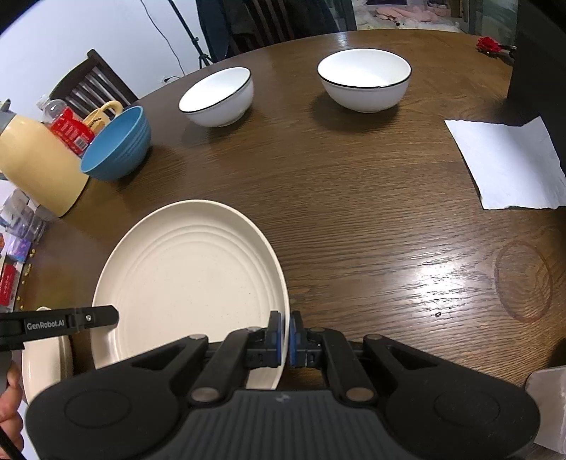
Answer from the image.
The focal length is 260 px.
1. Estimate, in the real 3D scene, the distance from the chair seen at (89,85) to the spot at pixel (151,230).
~43.7 inches
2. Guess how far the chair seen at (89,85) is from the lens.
~27.6 inches
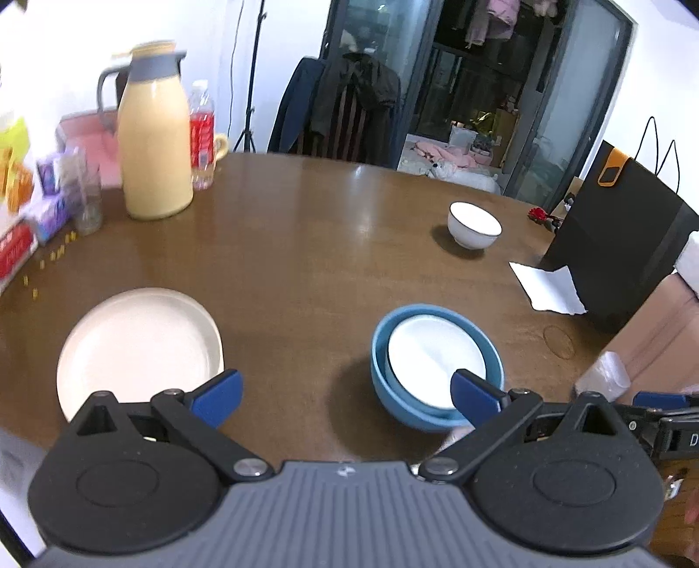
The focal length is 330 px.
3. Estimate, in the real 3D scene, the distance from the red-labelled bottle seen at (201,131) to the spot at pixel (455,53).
~136.1 inches
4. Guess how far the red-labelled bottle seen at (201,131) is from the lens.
~20.8 inches
